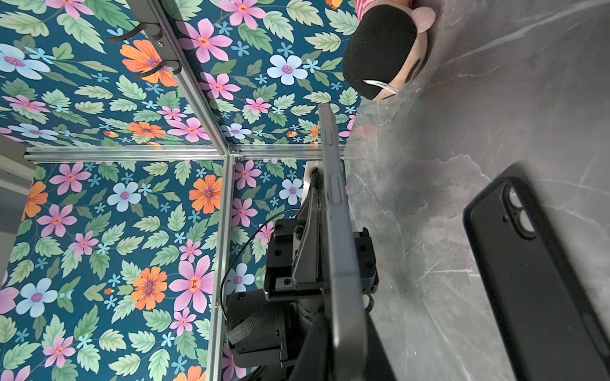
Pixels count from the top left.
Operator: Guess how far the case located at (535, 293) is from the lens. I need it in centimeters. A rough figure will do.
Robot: 16
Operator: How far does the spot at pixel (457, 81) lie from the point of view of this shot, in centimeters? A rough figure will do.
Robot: 23
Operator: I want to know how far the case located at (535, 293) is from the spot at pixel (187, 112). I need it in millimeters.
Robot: 760
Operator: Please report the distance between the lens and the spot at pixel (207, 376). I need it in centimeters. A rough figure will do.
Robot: 74
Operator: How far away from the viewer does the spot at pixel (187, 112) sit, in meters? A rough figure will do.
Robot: 0.71
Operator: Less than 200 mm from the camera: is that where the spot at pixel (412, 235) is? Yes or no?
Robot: No.
